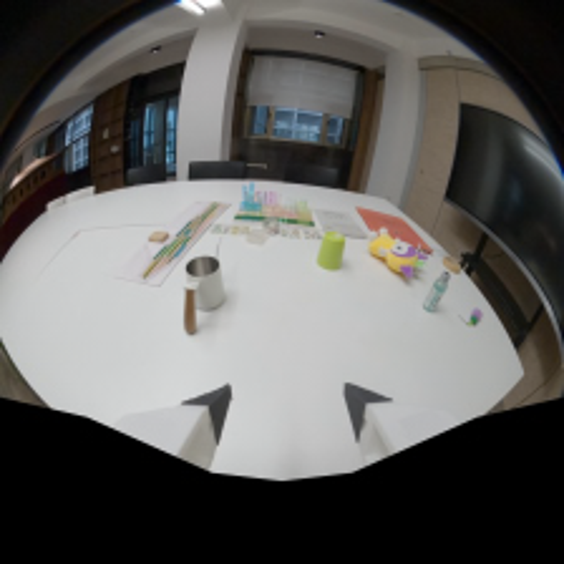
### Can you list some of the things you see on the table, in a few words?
Metal pitcher, green cup, plush toy, small bottle, pencils

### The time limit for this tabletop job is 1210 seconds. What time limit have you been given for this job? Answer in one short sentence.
The time limit is 1210 seconds.

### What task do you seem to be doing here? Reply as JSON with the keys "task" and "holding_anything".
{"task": "unclear, perhaps about to handle items on a table", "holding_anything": false}

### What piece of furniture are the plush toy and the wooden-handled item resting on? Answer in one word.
Table

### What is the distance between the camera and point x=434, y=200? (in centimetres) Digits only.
206.3

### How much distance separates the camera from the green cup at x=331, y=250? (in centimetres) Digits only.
55.8

